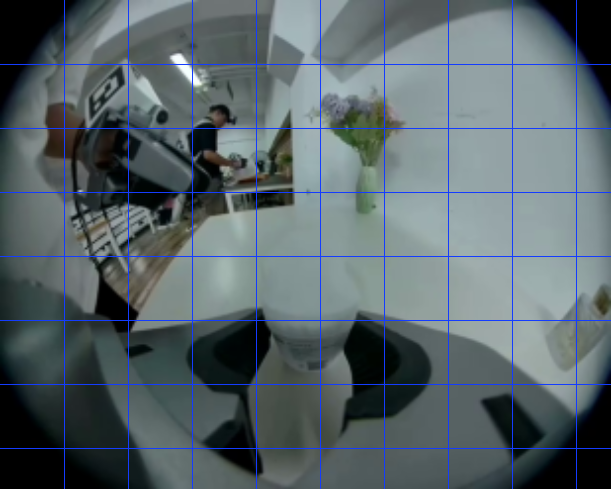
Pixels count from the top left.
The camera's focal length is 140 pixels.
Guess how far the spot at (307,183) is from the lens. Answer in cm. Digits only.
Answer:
74.1
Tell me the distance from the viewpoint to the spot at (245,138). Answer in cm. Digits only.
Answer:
447.9
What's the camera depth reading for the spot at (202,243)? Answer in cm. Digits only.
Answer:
26.8
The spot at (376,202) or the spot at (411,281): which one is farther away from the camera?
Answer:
spot at (376,202)
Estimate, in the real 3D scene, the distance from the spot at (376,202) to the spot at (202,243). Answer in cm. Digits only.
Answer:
55.4
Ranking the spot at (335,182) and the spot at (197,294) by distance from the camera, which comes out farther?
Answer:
spot at (335,182)
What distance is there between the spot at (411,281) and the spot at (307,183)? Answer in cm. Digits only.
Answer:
69.2
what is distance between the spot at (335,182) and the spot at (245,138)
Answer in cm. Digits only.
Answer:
564.9
